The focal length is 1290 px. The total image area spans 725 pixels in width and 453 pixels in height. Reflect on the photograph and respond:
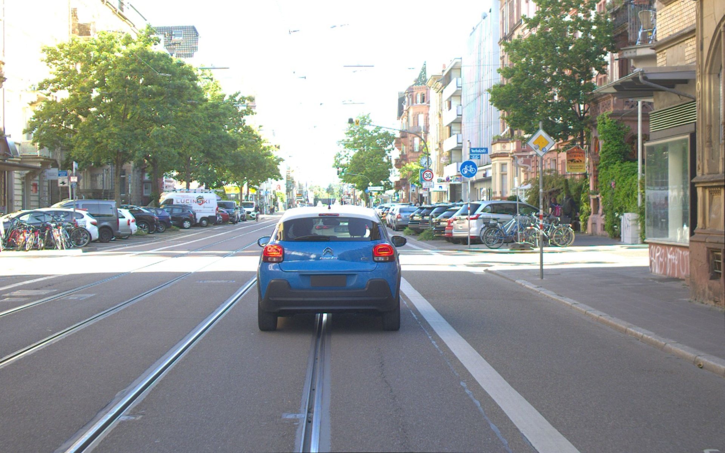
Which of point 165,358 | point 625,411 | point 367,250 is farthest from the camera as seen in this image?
point 367,250

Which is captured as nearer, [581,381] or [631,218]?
[581,381]

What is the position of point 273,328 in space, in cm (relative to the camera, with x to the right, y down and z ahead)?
(-100, 122, 1494)

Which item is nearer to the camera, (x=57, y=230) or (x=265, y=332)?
(x=265, y=332)

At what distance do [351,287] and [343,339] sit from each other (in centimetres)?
59

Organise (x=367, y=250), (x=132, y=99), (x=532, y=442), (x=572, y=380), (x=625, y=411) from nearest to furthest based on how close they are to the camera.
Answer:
1. (x=532, y=442)
2. (x=625, y=411)
3. (x=572, y=380)
4. (x=367, y=250)
5. (x=132, y=99)

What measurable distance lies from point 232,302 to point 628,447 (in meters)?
11.8

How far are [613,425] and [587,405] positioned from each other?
2.79ft

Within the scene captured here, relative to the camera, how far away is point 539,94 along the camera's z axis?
52859mm

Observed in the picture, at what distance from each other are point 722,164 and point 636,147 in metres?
30.0

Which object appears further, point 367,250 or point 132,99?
point 132,99

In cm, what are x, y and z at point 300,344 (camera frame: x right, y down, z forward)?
(-64, 131, 1392)

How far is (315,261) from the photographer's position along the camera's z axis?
14.6 metres

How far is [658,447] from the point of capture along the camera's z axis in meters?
8.38

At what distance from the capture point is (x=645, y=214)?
43.4 m

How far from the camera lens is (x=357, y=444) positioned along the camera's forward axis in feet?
27.0

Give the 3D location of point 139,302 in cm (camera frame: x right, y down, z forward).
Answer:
(-345, 126, 2030)

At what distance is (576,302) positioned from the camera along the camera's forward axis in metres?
20.2

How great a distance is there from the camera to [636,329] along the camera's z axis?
1605 centimetres

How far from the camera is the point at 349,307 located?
14508 millimetres

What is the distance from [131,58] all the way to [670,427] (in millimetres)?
53859

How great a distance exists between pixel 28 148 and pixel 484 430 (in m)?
58.9

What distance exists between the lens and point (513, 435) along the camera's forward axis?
8573mm
